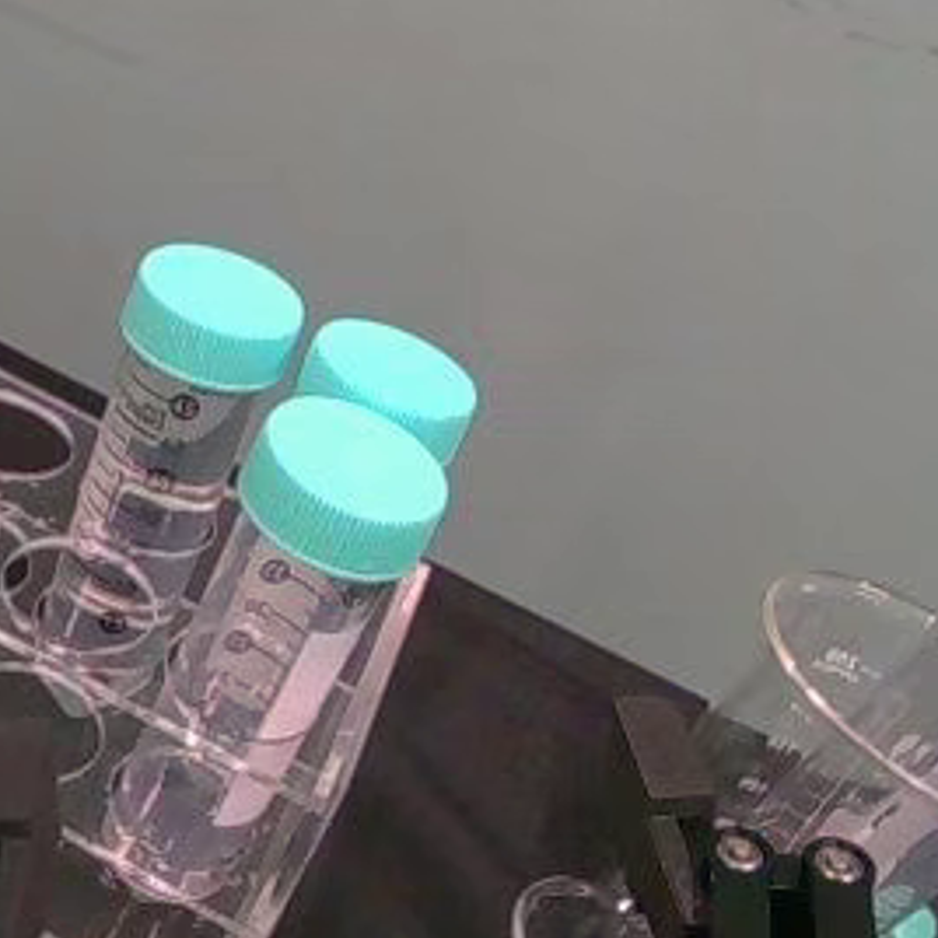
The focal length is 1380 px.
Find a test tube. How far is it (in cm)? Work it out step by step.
Location: (341, 495)
Endpoints: (193, 623), (338, 685)
Apparent size = sqrt((338 - 193)^2 + (685 - 623)^2) = 158 px
Real size ≈ 2.8 cm
Distance from the camera = focal length * real size / apparent size = 1380 * 2.8 / 158 = 24.5 cm
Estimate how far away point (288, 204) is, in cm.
79.2
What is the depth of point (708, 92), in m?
0.699
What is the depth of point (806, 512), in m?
0.767
